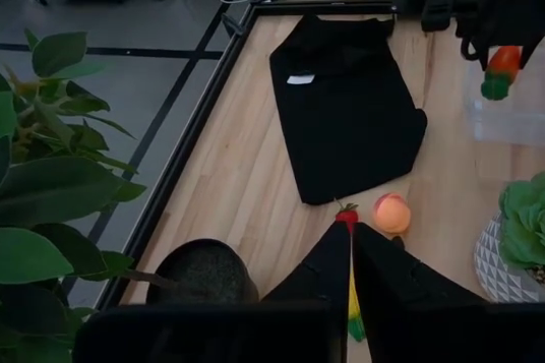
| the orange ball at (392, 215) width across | 0.05 m. |
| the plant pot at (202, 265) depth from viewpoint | 0.40 m. |
